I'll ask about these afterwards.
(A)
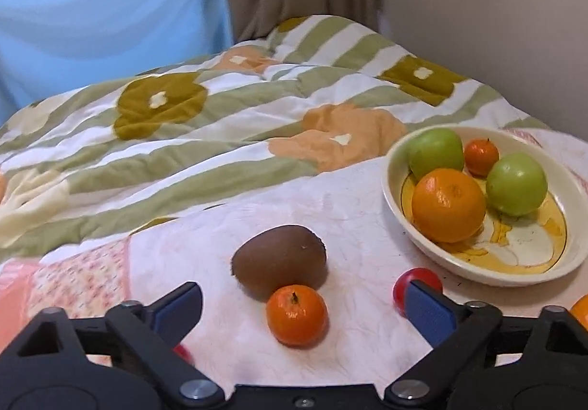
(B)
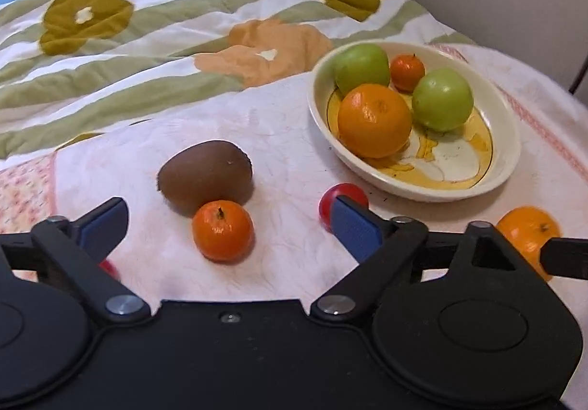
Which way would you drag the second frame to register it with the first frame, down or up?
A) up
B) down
B)
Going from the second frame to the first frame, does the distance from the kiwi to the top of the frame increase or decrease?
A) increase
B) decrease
A)
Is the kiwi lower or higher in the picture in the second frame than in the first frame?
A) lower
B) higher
B)
